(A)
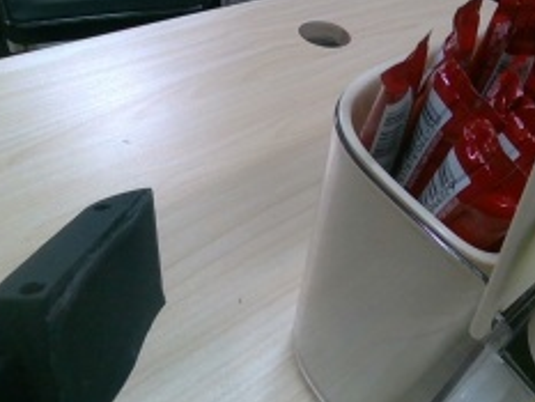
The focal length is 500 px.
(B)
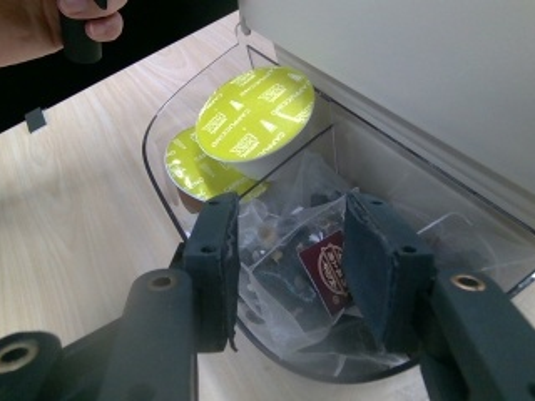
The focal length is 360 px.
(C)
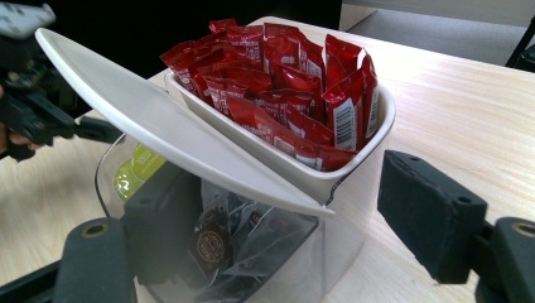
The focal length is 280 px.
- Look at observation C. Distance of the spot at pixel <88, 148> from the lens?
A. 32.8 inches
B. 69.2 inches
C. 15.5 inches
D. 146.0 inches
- C
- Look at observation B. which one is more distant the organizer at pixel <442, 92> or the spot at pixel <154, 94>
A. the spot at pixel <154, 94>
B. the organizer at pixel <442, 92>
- A
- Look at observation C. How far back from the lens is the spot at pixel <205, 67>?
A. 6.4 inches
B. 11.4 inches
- A
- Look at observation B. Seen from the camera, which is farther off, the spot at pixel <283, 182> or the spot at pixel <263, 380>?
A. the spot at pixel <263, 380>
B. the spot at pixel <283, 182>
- A
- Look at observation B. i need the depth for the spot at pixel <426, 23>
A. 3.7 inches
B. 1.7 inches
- A
